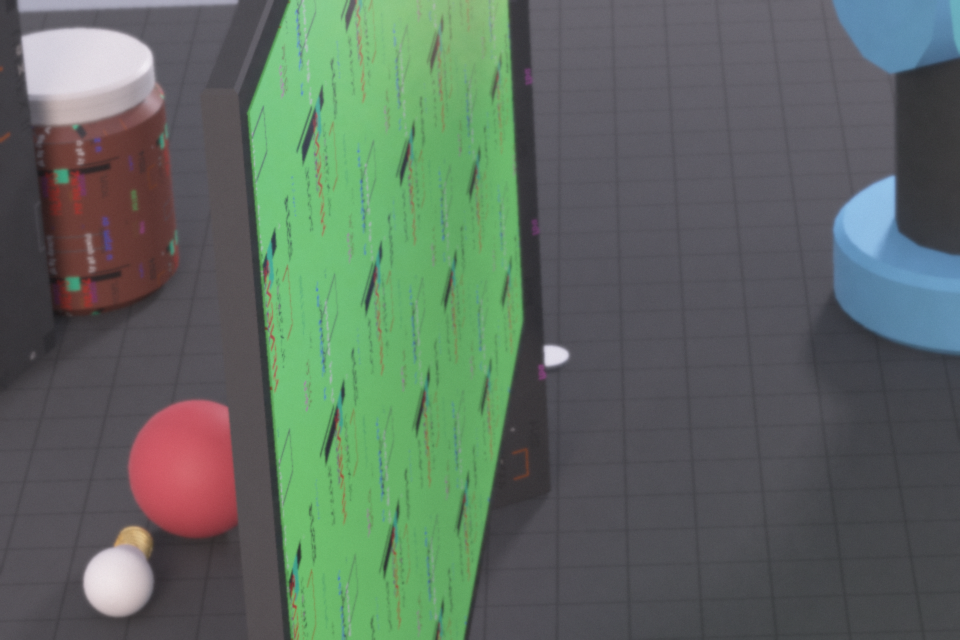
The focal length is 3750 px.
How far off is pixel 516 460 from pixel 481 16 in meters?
0.260

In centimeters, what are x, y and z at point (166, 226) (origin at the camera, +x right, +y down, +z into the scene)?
(-13.7, -4.1, 163.6)

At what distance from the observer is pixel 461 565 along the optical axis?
118.9 centimetres

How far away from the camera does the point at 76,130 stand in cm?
158.9

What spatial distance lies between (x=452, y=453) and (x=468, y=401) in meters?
0.048

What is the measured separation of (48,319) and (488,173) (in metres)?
0.376

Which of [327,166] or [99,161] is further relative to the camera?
[99,161]

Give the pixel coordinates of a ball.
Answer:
(186, 470)

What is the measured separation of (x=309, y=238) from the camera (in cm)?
87.2

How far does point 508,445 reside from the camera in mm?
1452

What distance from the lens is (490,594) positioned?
140.4cm

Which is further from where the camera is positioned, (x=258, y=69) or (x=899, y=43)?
(x=899, y=43)

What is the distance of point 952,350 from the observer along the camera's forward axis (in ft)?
5.097

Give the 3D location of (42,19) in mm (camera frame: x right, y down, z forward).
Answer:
(-226, -155, 1940)

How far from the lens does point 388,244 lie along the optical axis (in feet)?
3.320

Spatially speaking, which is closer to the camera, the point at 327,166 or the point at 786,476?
the point at 327,166

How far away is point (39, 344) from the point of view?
1.591 m

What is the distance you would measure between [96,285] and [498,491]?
249 mm
